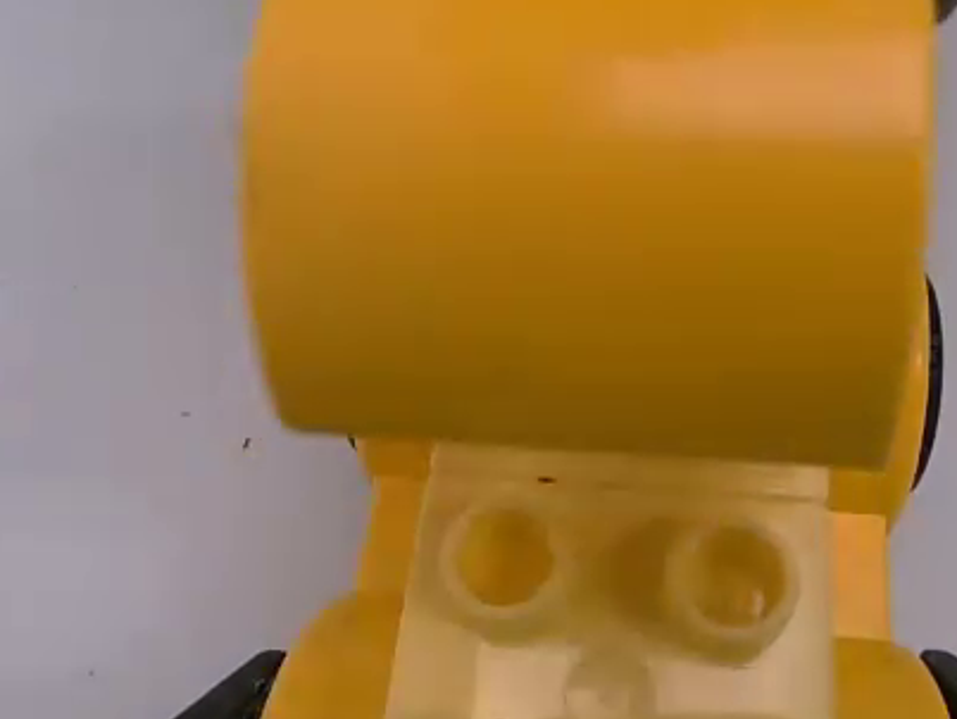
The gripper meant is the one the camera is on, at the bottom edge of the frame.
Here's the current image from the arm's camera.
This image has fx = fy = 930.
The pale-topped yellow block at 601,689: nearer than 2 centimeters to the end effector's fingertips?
No

